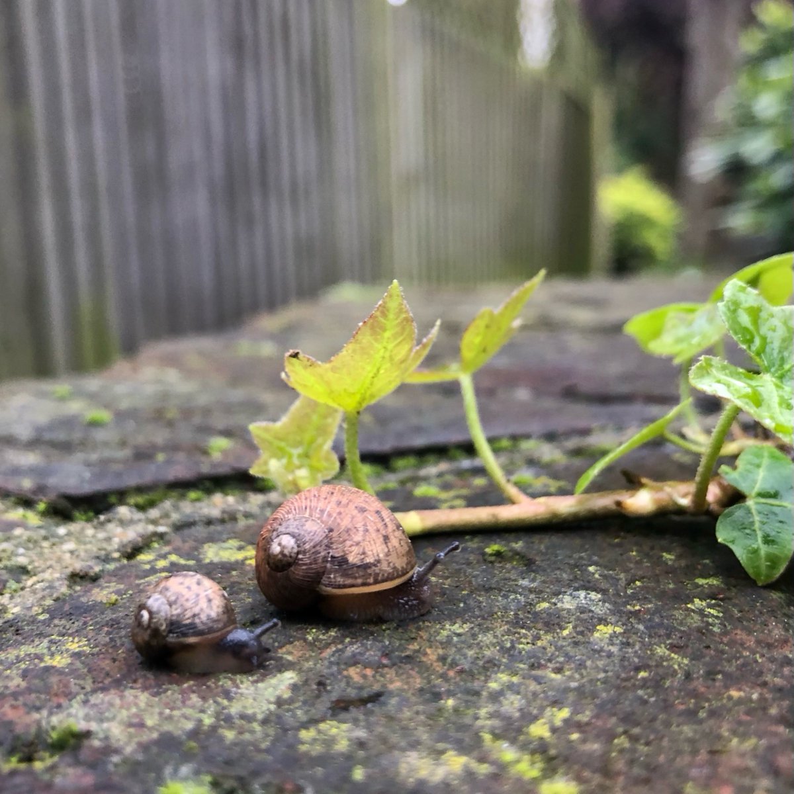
Let me know whether the snail shell near [341, 556] exceeds 0.04 metres in width. Reply YES or NO. -> NO
Work out whether the green stem near [484, 441] or the snail shell near [341, 556] is the more distant one. -> green stem
I'm about to grab the green stem near [484, 441]. How wide is it (metres)? Just the number. -> 0.002
Depth to the green ivy leaf near [364, 358], please. (in metres) Just the number. -> 0.167
How wide does the plant stem near [566, 509] measure (metres)? Just the number. -> 0.004
What's the real length of the green stem near [484, 441], longest dimension (metres)? Just the number. -> 0.021
